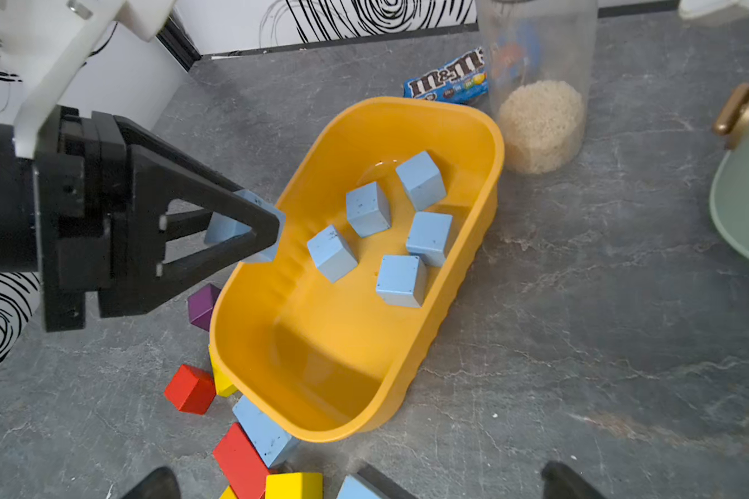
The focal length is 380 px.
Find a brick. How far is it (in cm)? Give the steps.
Location: (190, 390)
Edge pixels: (171, 378), (211, 402)
Size in the image = sqrt((211 - 171)^2 + (402 - 378)^2) = 47 px
Physical size ≈ 3.9 cm
Distance from the camera = focal length * physical size / size in the image = 380 * 3.9 / 47 = 31.5 cm
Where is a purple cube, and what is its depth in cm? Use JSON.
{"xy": [201, 302], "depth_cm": 36.3}
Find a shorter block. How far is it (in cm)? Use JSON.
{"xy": [294, 490], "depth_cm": 25.0}
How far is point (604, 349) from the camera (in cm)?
23.6
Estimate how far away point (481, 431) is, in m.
0.24
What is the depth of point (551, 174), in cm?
29.8
